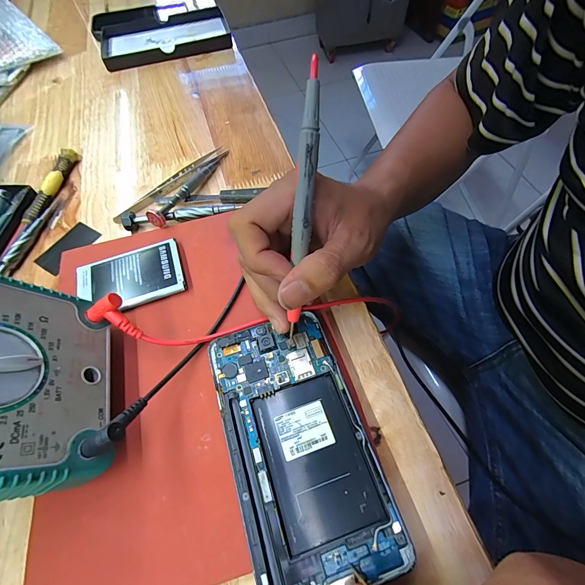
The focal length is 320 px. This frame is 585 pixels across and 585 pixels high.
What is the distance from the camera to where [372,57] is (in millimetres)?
1989

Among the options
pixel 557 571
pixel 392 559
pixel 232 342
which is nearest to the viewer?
pixel 557 571

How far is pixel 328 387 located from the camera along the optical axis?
202 mm

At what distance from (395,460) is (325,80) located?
2215 mm

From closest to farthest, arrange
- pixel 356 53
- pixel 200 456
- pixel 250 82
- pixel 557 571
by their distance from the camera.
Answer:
pixel 557 571
pixel 200 456
pixel 250 82
pixel 356 53

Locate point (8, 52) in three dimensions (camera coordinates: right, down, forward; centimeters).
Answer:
(-38.8, -32.8, 43.9)

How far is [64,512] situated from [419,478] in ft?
0.650

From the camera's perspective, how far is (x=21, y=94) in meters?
0.428

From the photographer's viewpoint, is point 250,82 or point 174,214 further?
point 250,82

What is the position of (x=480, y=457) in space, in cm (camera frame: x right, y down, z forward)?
(21.2, 18.6, 36.1)

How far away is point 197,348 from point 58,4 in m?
0.775

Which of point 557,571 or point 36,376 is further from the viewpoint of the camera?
point 36,376

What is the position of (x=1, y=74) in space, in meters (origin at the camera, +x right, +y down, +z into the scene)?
(-0.384, -0.288, 0.424)

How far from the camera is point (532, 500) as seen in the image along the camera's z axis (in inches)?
12.26

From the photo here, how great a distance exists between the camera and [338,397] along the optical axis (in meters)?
0.198

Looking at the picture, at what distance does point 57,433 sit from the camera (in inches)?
6.19

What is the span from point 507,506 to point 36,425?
40.4 cm

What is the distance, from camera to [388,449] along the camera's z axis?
0.627 feet

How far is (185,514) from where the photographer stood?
0.568ft

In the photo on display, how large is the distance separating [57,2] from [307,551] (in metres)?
0.920

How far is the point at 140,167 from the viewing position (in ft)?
1.104

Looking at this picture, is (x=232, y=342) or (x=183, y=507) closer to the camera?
(x=183, y=507)

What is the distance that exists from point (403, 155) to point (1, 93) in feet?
1.691
